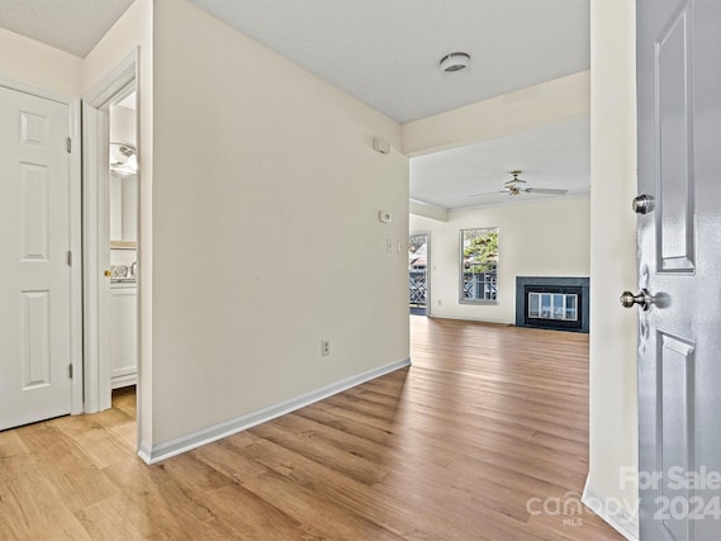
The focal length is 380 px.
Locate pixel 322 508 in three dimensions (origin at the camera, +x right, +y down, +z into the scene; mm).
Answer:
(-158, 973, 1528)

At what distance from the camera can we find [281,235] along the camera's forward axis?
2.56 metres

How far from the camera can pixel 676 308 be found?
0.94 meters

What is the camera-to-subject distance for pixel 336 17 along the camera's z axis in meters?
2.17

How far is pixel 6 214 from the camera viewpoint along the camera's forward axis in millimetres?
2179

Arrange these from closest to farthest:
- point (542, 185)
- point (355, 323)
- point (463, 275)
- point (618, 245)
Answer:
point (618, 245)
point (355, 323)
point (542, 185)
point (463, 275)

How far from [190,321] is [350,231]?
5.11 feet

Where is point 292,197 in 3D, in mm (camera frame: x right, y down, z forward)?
(-489, -521, 2637)

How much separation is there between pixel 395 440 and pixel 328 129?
229 cm

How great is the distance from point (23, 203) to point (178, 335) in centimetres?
138

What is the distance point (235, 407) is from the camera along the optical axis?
2.25 m

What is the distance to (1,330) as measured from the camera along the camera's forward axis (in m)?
2.16

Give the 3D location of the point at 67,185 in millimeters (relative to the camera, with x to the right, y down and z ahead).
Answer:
(-1948, -565, 2411)

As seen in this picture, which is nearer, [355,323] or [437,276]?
[355,323]

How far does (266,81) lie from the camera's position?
8.07 feet

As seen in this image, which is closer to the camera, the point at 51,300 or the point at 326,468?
the point at 326,468

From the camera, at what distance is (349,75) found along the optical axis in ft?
9.36

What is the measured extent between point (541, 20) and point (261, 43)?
1712mm

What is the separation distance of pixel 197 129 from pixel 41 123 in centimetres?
116

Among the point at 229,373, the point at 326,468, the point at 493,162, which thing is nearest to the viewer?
the point at 326,468

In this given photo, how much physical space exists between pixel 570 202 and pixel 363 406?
6.21m

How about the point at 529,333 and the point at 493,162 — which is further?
the point at 529,333

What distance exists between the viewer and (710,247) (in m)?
0.80
